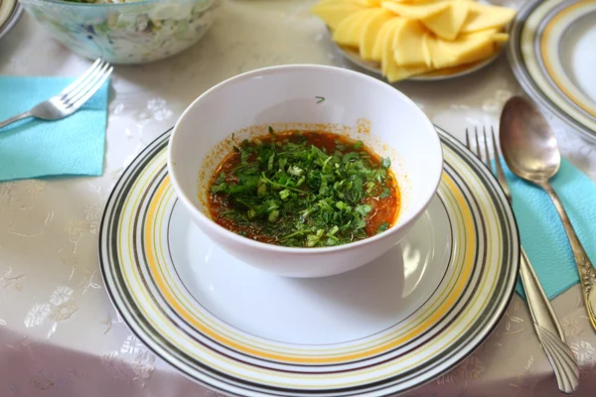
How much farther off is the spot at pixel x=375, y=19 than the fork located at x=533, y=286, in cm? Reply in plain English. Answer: Something like 13.8 cm.
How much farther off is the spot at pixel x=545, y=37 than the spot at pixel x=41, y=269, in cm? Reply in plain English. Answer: Something like 13.9 cm.
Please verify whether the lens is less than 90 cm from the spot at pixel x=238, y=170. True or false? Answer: true
